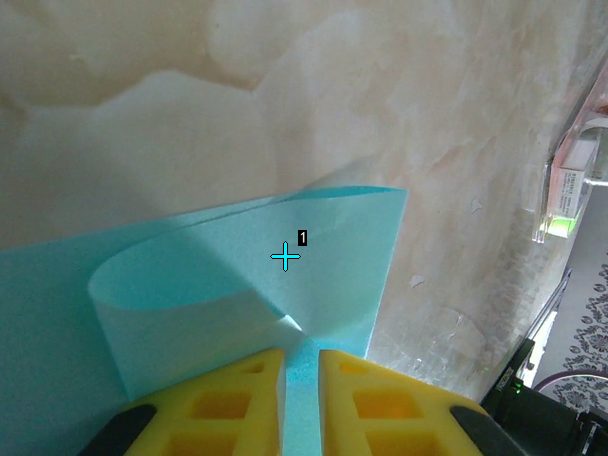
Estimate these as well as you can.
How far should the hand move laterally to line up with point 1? left 0.4 cm
